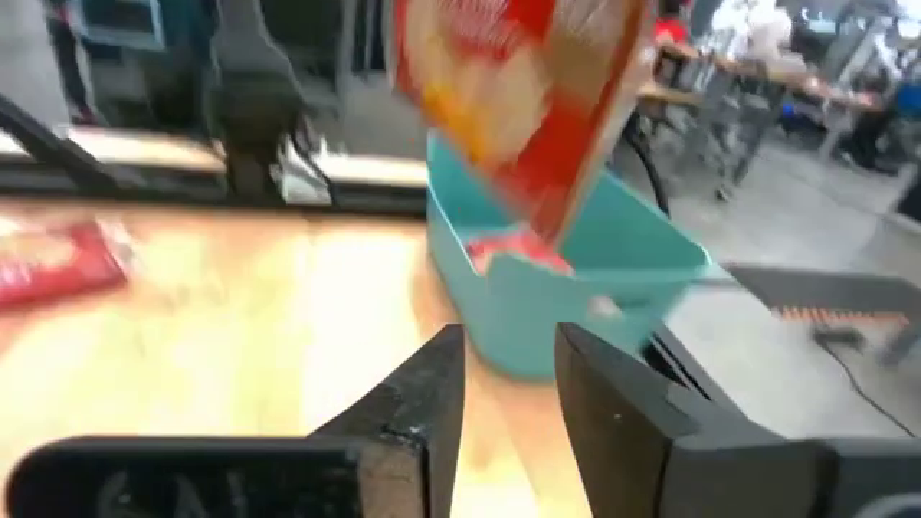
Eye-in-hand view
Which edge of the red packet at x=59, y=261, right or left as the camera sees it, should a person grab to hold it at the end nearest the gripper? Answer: Right
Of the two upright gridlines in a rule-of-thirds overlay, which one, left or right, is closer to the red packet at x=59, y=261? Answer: Left
